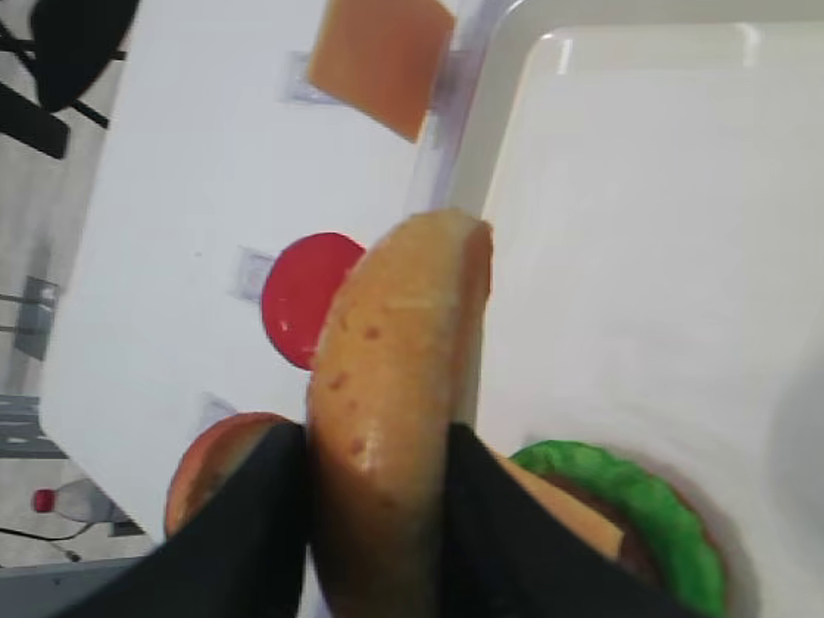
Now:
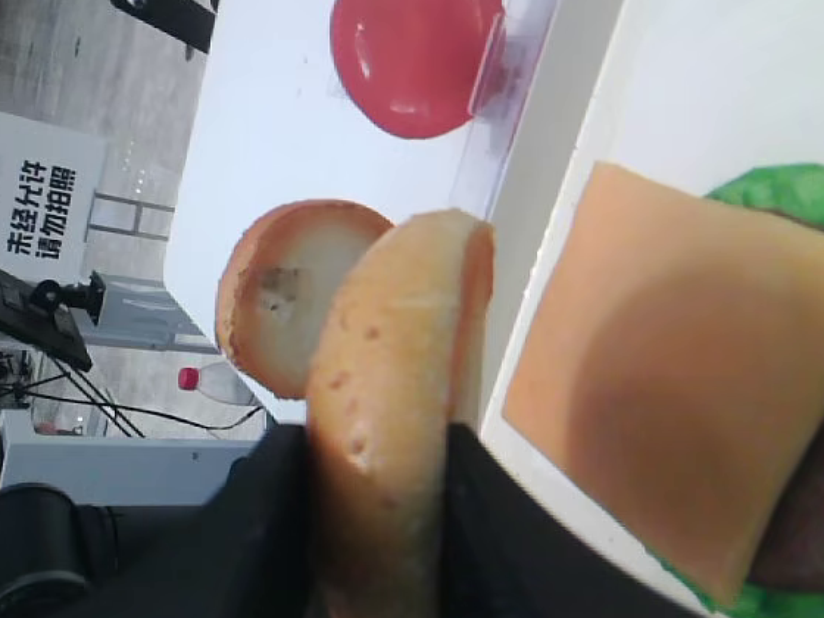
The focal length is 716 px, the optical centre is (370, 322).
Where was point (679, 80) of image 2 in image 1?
[500, 354]
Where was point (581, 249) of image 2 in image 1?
hidden
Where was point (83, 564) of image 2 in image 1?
out of view
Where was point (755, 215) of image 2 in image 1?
[555, 491]
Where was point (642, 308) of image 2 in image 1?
hidden
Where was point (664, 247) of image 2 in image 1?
hidden
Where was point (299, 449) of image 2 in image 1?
on the gripper
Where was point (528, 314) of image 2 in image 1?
hidden
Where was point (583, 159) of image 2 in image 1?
hidden
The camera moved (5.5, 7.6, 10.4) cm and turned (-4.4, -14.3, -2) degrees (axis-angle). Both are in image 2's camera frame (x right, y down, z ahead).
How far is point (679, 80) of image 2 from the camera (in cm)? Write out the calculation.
Match in image 1: (500, 354)
Lens distortion: small
Without the rotation = (500, 354) rotated by (4.4, 14.3, 2) degrees = (697, 307)
Shift in y = 307 - 80 = 227 px
Pixels from centre = 307 - 322 = -15 px
Depth = (focal length * move down - pixels from centre * move ahead) / shift = (716 * 7.6 - (-15) * 10.4) / 227 = (5441.6 - (-156)) / 227 = 5597.6 / 227 = 24.7 cm
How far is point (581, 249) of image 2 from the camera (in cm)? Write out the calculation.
Match in image 1: hidden, so can't triangulate
Estimated depth ~ 21.2 cm
